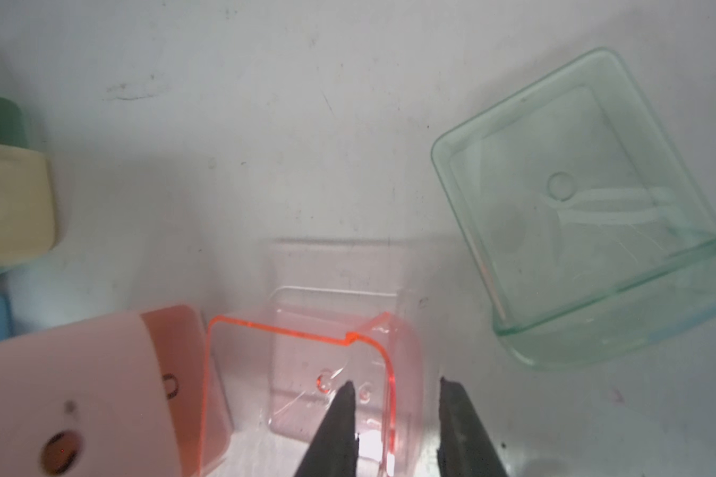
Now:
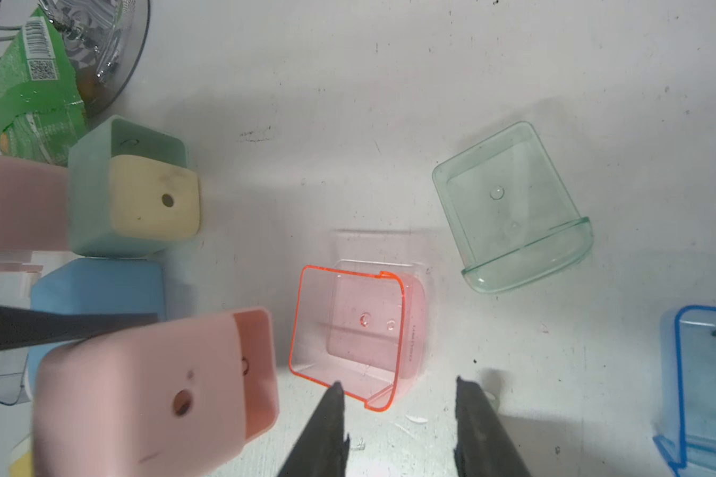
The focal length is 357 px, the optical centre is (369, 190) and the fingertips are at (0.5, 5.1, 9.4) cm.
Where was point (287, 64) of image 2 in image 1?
out of view
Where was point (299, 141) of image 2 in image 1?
[202, 97]
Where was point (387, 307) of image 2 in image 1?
[359, 366]
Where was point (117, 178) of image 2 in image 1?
out of view
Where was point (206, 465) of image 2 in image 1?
out of view
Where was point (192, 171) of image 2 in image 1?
[34, 150]
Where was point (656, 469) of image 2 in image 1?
out of view
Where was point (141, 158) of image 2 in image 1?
out of view
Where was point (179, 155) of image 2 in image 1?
[12, 125]
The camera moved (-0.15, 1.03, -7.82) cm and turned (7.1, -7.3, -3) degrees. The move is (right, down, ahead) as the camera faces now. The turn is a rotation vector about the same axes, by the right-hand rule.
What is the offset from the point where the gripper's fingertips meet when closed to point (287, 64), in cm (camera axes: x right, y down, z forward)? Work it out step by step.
Same point in image 1: out of view, so can't triangulate
Estimated depth ≈ 25.4 cm
Right of the camera ≈ -5.9 cm
Down from the camera ≈ -8.4 cm
Offset = (right, down, depth) − fingertips = (-5.9, -8.4, 25.4) − (0.5, 5.1, 9.4) = (-6.4, -13.5, 16.0) cm
Between the fingers? no
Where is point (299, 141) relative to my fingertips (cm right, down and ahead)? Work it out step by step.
Same point in image 1: (202, 97)
Lens distortion: small
Without the rotation = (202, 97) rotated by (-7.1, 7.3, 3) degrees = (261, 139)
Shift in x = 261 − 299 = -38 px
Pixels from centre = 261 − 369 = -108 px
Depth = (focal length × move right − pixels from centre × move ahead) / shift = (357 × (-0.15) − (-108) × (-7.82)) / (-38) = (-53.55 − 844.56) / (-38) = -898.11 / (-38) = 23.6 cm
Right of the camera = (x − centre x) × depth / focal length = (299 − 369) × 23.6 / 357 = -4.6 cm
Down from the camera = (y − centre y) × depth / focal length = (141 − 190) × 23.6 / 357 = -3.2 cm
Offset = (right, down, depth) − fingertips = (-4.6, -3.2, 23.6) − (0.5, 5.1, 9.4) = (-5.1, -8.3, 14.2) cm
Between the fingers? no
